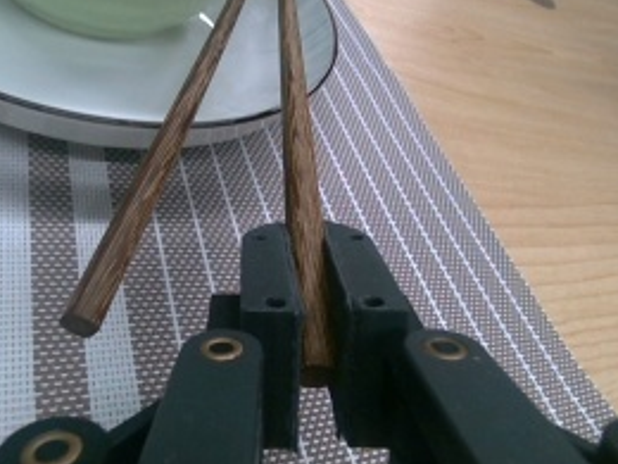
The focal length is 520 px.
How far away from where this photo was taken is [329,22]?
0.207 meters

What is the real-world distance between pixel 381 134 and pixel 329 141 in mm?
32

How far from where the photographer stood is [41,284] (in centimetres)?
12.2

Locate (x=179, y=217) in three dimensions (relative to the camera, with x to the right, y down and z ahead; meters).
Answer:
(-0.040, -0.004, 0.155)

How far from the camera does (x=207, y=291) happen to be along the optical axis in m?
0.143

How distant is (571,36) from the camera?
0.446 m

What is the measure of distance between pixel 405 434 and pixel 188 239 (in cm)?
9.4

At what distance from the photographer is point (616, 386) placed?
7.64 inches

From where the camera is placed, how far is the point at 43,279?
123 mm

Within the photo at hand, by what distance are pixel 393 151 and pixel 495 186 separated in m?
0.054

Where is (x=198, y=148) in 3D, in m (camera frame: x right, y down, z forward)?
(-0.039, -0.029, 0.177)

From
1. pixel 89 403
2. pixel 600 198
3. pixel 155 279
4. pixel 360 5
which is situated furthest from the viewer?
pixel 360 5

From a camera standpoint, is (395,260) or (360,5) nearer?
(395,260)

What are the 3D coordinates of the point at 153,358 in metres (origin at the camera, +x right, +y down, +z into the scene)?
(-0.039, 0.031, 0.124)

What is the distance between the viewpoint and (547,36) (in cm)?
41.8

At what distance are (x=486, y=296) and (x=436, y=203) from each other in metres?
0.044

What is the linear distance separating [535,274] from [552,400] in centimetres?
5.6

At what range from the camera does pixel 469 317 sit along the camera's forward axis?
0.599 ft

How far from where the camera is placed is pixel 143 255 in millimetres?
141

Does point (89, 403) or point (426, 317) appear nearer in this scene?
point (89, 403)

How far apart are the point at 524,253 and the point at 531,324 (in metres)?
0.037

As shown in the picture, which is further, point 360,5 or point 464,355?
point 360,5

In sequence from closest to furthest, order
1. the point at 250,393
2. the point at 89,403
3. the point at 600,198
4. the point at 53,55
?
the point at 250,393, the point at 89,403, the point at 53,55, the point at 600,198
